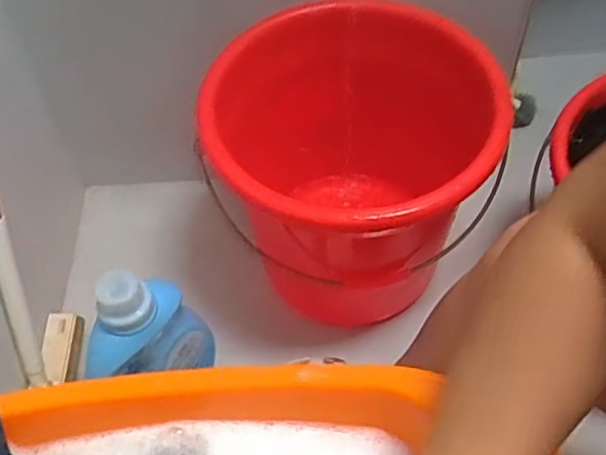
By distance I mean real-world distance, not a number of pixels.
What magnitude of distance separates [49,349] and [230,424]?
562mm

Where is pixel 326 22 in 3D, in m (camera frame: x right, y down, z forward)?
(0.029, -0.259, 0.852)

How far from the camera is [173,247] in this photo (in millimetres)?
1263

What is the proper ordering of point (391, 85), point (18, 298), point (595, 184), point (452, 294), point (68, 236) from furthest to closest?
point (68, 236)
point (391, 85)
point (18, 298)
point (452, 294)
point (595, 184)

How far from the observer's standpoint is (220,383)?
0.484 meters

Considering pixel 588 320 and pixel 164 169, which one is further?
pixel 164 169

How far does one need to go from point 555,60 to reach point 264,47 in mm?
540

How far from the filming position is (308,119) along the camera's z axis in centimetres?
102.3

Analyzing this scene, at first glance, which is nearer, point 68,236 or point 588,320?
point 588,320

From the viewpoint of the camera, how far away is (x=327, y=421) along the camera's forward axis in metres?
0.493

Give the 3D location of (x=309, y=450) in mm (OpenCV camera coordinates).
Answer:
(5, 163, 495)

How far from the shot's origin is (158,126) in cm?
121.9

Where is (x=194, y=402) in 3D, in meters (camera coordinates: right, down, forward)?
(-0.079, 0.128, 0.491)

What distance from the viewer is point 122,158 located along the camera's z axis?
1261 millimetres

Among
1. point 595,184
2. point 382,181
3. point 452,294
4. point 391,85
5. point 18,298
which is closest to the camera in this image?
point 595,184

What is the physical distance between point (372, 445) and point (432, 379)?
7.2 cm

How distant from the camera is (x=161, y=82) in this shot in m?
1.122

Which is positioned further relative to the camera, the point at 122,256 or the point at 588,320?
the point at 122,256

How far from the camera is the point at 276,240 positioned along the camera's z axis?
0.848 m

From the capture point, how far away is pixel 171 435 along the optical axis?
0.501m

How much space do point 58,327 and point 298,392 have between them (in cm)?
66.3

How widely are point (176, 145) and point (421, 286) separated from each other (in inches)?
22.30

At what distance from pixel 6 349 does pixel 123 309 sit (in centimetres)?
27.2
